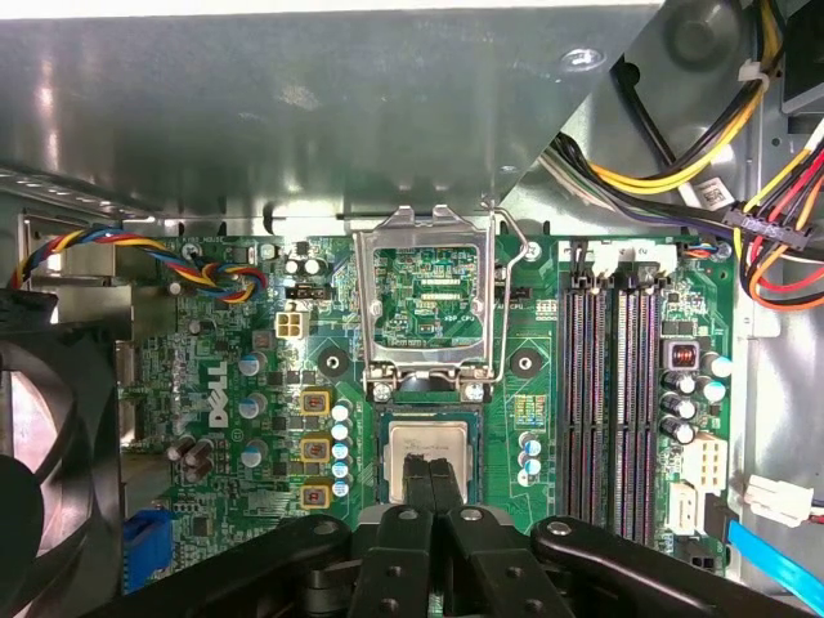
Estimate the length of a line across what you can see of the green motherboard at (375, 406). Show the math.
Real size ≈ 20.2 cm
Endpoints: (140, 406), (658, 406)
Apparent size = 658 − 140 = 518 px
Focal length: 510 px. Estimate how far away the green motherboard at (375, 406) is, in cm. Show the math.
Depth = focal length × real size ÷ apparent size = 510 × 20.2 ÷ 518 = 19.9 cm
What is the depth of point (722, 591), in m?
0.083
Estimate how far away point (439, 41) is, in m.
0.064
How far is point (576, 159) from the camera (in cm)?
17.6
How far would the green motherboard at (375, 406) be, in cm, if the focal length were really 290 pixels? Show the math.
Depth = focal length × real size ÷ apparent size = 290 × 20.2 ÷ 518 = 11.3 cm
